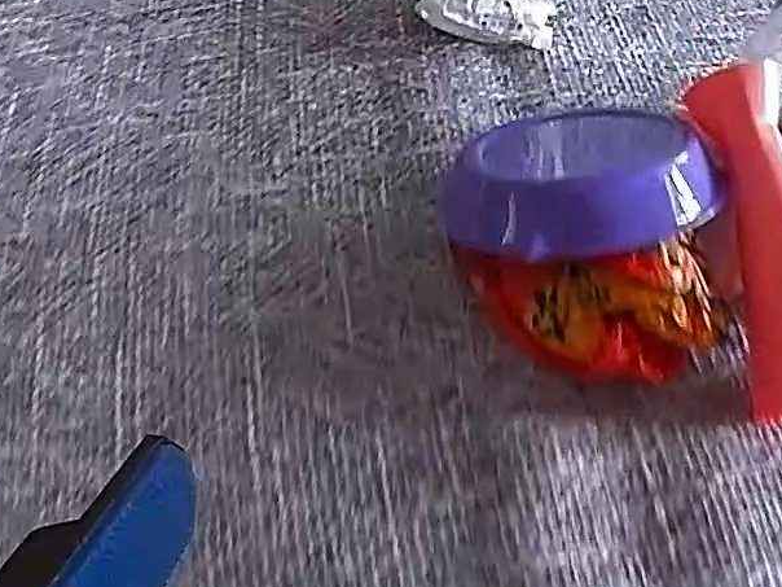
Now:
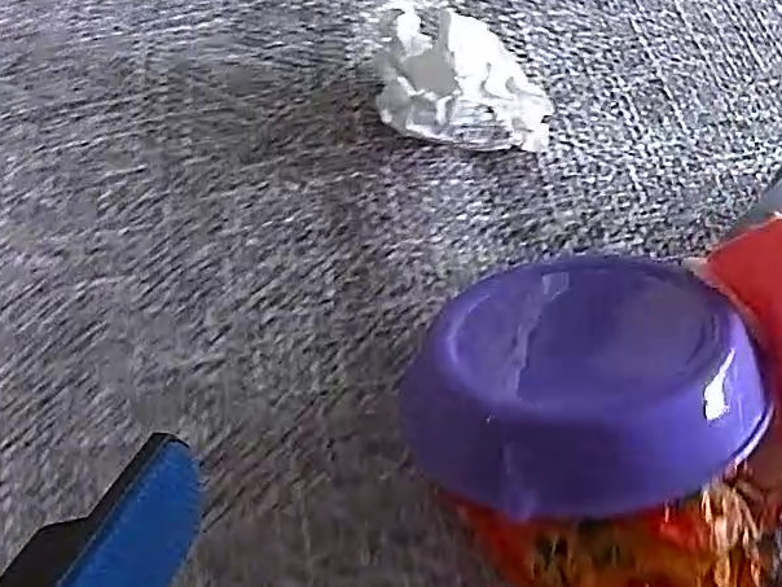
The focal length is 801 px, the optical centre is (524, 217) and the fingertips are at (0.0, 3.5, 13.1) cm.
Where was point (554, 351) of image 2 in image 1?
[552, 151]
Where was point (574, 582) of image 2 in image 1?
[563, 325]
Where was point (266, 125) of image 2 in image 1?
[324, 26]
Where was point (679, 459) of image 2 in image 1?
[645, 218]
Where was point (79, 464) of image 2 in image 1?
[161, 264]
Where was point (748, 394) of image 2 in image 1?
[701, 186]
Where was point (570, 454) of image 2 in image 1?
[561, 209]
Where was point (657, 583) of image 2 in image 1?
[627, 319]
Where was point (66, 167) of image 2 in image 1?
[156, 55]
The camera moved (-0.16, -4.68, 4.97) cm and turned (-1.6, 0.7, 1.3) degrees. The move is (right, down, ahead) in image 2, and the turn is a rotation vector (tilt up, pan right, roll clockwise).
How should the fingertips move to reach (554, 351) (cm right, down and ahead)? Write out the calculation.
Same point in image 1: (552, 151)
Lens distortion: small
Without the rotation = (552, 151) rotated by (1.6, -0.7, -1.3) degrees = (541, 128)
Disparity in y = 128 - 351 = -223 px
Pixels from centre = 128 - 217 = -89 px
Depth = (focal length * move down - pixels from centre * move ahead) / disparity = (801 * (-4.68) - (-89) * 4.97) / (-223) = (-3748.68 - (-442.33)) / (-223) = -3306.35 / (-223) = 14.8 cm
Right of the camera = (x - centre x) * depth / focal length = (554 - 524) * 14.8 / 801 = 0.6 cm
Down from the camera = (y - centre y) * depth / focal length = (351 - 217) * 14.8 / 801 = 2.5 cm
Offset = (right, down, depth) - fingertips = (0.6, 2.5, 14.8) - (0.0, 3.5, 13.1) = (0.6, -1.0, 1.7) cm
If I closed now, would that point be between the fingertips? no
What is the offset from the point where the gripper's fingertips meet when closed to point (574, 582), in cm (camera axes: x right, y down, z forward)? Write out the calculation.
Same point in image 1: (563, 325)
Lens distortion: too large to triangulate
Depth ≈ 13.5 cm
Right of the camera ≈ 0.9 cm
Down from the camera ≈ 6.7 cm
Offset = (right, down, depth) - fingertips = (0.9, 6.7, 13.5) - (0.0, 3.5, 13.1) = (0.9, 3.2, 0.4) cm
If I closed now, would that point be between the fingertips? no
